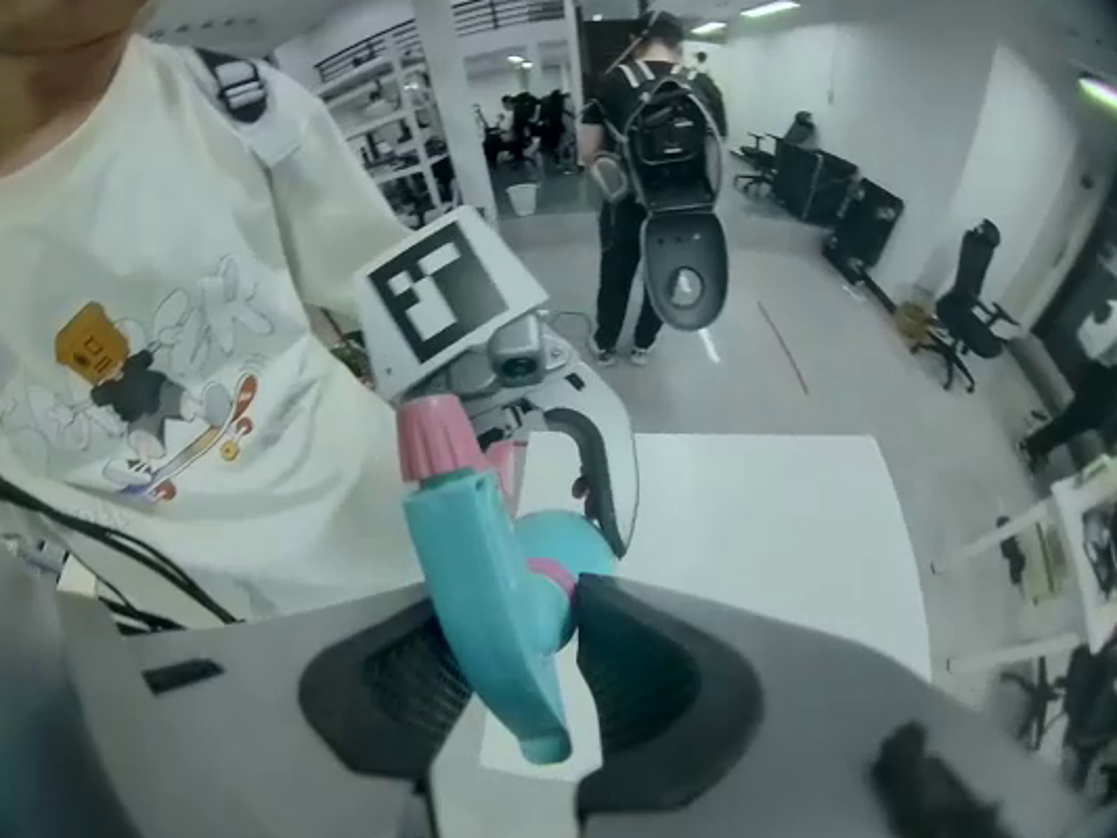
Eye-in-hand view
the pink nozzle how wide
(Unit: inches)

approx. 0.6 inches

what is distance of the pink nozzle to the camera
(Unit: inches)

approx. 2.4 inches

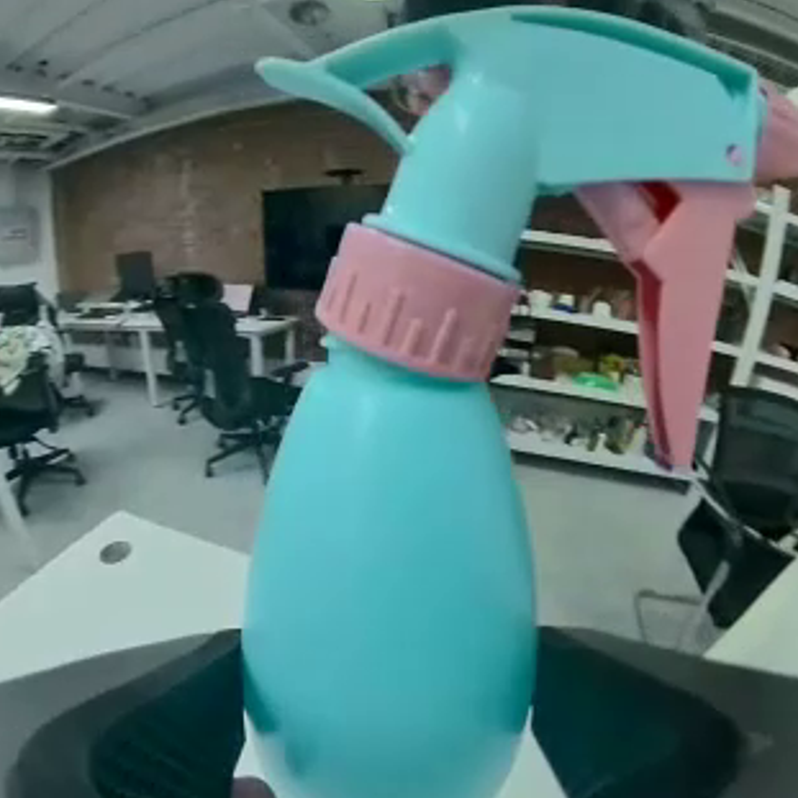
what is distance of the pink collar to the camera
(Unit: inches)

approx. 2.2 inches

